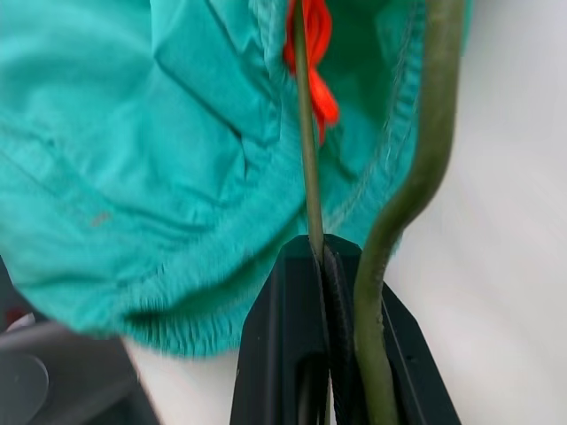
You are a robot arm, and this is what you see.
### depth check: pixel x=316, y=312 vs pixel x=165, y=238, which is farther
pixel x=165, y=238

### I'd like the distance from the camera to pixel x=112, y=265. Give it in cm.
11.7 cm

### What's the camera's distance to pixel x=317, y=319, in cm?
6.3 cm

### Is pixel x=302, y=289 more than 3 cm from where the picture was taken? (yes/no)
yes

